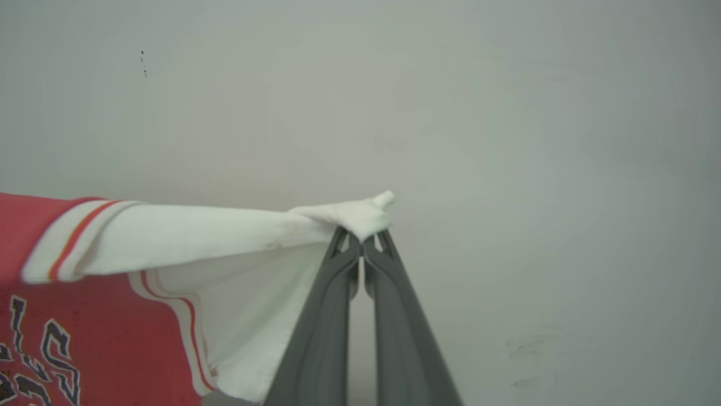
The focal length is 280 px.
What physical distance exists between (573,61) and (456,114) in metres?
0.14

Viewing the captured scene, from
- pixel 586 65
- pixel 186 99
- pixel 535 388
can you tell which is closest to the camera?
pixel 586 65

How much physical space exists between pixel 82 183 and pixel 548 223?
2.519 ft

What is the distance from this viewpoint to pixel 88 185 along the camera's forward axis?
1.489 feet

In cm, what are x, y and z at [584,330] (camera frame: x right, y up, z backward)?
(40.1, -23.2, -47.1)

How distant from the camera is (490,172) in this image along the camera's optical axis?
15.65 inches

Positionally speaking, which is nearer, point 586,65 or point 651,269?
point 586,65

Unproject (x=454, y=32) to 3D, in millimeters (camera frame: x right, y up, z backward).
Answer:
(116, 202, -330)

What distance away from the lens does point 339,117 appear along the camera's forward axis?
388mm

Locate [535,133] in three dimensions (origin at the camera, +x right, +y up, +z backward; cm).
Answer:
(24.2, 9.1, -37.4)

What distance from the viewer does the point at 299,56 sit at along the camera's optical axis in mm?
366

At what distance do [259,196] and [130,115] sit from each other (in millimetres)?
230

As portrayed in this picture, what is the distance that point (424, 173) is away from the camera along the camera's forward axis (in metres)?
0.41

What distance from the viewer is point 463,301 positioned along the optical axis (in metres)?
0.47

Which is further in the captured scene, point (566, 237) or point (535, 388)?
point (535, 388)

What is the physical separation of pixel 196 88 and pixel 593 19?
515 millimetres

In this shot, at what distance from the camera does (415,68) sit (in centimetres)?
35.4

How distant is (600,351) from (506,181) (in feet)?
1.29

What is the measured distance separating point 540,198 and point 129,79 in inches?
24.89

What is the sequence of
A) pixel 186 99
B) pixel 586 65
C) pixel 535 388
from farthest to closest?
pixel 535 388 → pixel 186 99 → pixel 586 65

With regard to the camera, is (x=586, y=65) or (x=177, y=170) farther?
(x=177, y=170)

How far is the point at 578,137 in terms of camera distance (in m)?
0.36

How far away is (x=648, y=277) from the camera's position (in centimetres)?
43.5
